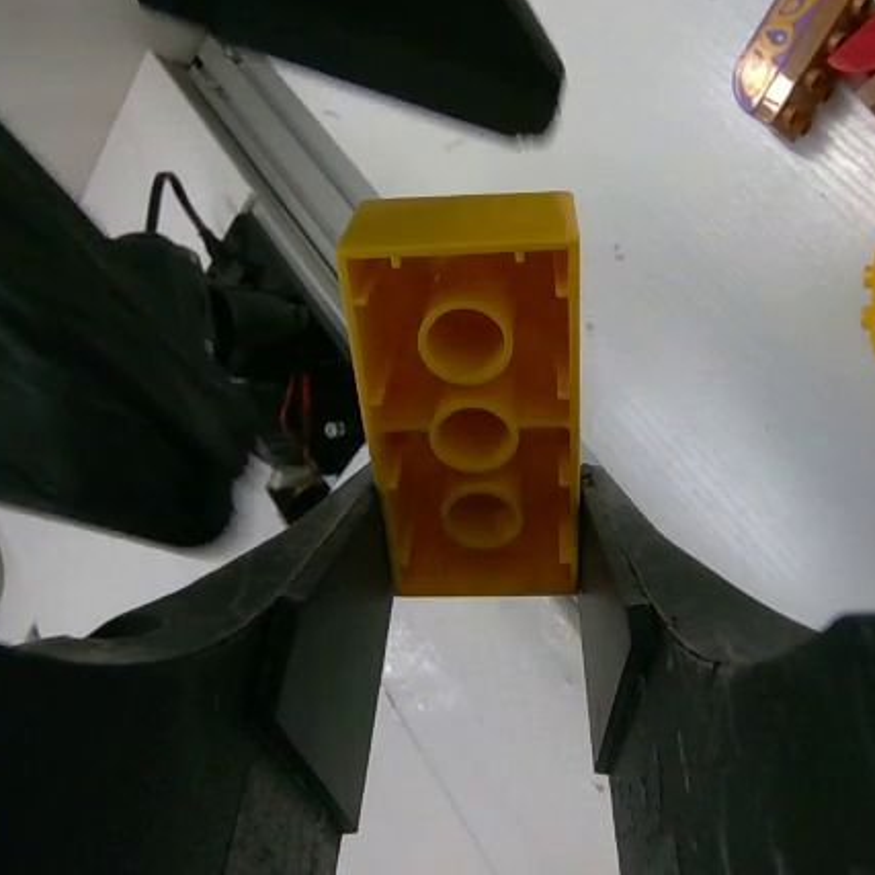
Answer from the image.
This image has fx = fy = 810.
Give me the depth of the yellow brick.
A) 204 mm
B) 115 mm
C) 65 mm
B
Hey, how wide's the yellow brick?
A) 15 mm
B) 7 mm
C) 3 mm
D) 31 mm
D
